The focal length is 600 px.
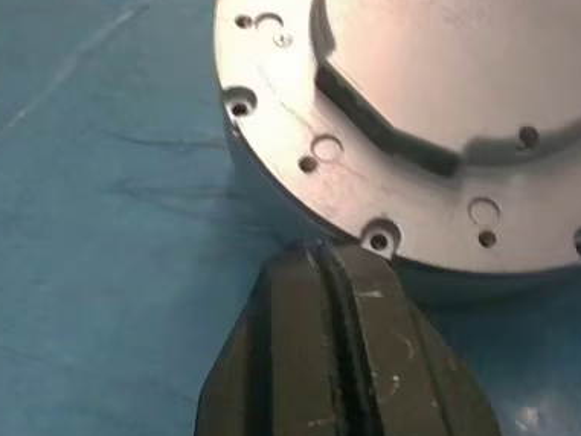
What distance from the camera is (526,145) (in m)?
0.108

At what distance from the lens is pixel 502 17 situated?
11.5 centimetres

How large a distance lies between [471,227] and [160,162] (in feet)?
0.301

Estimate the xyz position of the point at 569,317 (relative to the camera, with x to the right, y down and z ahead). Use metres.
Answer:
(0.055, 0.020, 0.123)

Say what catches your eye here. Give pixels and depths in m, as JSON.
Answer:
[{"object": "flat lid", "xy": [473, 26], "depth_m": 0.114}]

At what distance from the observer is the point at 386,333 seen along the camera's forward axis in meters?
0.069

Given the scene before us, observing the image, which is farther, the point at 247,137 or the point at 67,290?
the point at 67,290

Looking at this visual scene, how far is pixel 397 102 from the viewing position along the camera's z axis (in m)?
0.106

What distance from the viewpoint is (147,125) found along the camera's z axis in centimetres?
17.7

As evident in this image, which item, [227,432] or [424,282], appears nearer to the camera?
[227,432]

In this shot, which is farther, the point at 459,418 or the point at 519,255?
the point at 519,255

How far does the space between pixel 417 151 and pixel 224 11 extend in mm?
49

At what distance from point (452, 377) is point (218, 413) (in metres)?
0.026

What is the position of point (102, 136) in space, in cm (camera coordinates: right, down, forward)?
(-5.6, -2.4, 17.6)

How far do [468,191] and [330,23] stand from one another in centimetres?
4.0

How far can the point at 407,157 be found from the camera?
107 millimetres

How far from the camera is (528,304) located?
126 millimetres

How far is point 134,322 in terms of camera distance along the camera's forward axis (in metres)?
0.128
